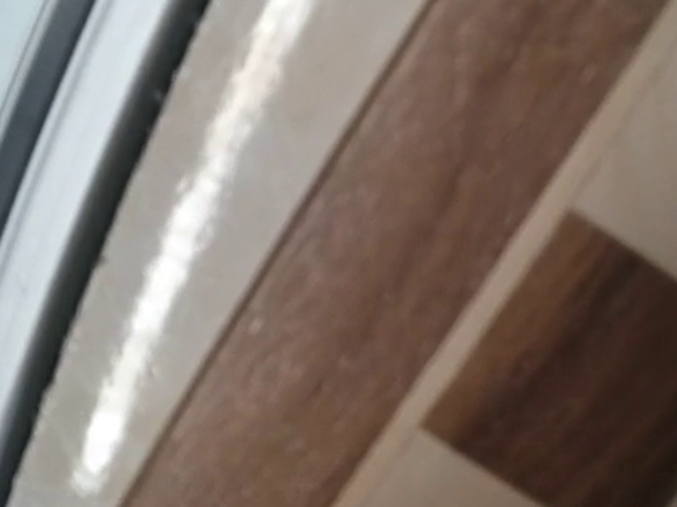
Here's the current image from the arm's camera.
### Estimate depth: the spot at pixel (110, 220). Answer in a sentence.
I'd say 0.124 m.

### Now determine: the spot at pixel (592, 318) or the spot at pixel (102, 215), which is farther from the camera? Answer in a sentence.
I think the spot at pixel (102, 215).

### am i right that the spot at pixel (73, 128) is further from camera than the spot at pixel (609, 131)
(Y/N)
Y

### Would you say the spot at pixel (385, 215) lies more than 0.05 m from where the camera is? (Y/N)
Y

